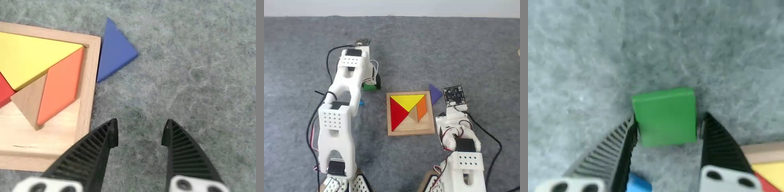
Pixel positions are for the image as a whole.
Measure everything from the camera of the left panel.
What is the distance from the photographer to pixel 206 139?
0.556ft

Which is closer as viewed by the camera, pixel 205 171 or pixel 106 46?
pixel 205 171

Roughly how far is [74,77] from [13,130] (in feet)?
0.211

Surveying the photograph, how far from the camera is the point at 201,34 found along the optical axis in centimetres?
19.5

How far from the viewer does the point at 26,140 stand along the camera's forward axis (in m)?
0.147

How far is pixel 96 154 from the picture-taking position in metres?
0.093

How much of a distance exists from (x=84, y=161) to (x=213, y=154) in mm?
130

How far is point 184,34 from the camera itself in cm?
19.2

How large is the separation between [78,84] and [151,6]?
0.379ft

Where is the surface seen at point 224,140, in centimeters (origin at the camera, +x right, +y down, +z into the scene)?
(9.3, 4.4, 17.2)

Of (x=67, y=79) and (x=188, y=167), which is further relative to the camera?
(x=67, y=79)

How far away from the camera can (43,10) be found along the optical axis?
0.586 feet

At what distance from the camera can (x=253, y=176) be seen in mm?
167

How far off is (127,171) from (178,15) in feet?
0.545

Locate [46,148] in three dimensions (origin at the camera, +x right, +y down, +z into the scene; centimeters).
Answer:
(-6.5, 4.4, 14.8)

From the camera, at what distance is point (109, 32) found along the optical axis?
0.571 feet

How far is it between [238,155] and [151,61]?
0.121 metres

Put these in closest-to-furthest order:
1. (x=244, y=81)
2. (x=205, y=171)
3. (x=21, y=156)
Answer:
(x=205, y=171)
(x=21, y=156)
(x=244, y=81)

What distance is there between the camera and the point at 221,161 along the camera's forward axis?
166 mm

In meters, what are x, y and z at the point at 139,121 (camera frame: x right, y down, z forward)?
(0.012, 0.025, 0.165)

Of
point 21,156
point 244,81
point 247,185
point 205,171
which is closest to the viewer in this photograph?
point 205,171

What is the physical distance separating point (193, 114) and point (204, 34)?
0.088m
